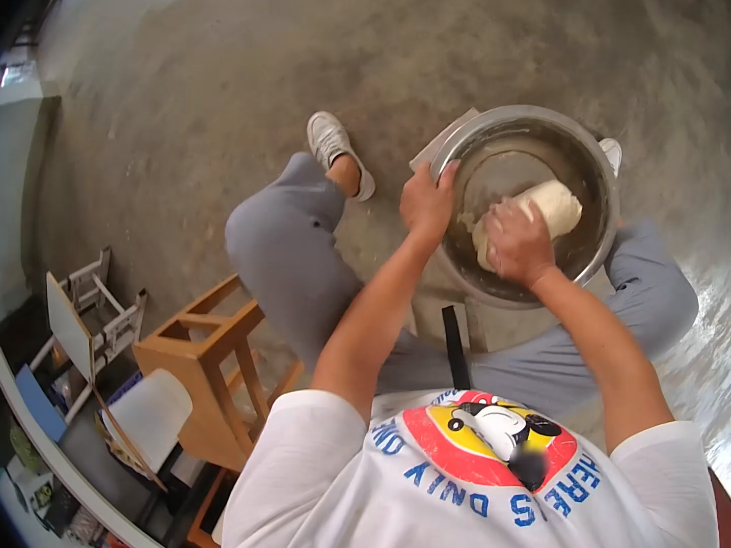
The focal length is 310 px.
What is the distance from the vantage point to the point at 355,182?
64.8cm

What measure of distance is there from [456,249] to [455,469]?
0.411 m

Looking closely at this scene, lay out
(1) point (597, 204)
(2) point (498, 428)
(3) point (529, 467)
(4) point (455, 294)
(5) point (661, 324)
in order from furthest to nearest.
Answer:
(4) point (455, 294) > (1) point (597, 204) > (5) point (661, 324) > (2) point (498, 428) > (3) point (529, 467)

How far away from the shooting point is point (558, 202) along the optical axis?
400 mm

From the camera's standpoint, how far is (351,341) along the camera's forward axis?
33.9cm

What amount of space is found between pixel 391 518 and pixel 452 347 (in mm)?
336

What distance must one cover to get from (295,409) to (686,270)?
1.170 metres

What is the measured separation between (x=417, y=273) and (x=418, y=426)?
21.6 cm

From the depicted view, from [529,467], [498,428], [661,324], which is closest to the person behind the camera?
[529,467]

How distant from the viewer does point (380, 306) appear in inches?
14.48

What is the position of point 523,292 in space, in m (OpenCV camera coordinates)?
(0.270, 0.032, 0.487)

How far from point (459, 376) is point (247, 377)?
0.459m

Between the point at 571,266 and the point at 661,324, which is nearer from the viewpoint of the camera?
the point at 661,324

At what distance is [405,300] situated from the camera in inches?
15.32

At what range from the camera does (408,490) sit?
0.170 meters

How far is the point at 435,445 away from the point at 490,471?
1.88 inches

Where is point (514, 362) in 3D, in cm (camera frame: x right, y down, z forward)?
(21.9, 13.4, 41.5)

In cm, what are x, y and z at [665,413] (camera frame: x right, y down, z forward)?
(28.3, 14.1, 17.3)

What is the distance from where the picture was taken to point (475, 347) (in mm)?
634

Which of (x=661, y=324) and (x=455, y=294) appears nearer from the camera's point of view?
(x=661, y=324)

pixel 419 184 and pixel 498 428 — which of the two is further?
pixel 419 184

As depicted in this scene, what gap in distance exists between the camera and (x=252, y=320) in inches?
24.85

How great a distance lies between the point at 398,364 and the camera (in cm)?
46.0
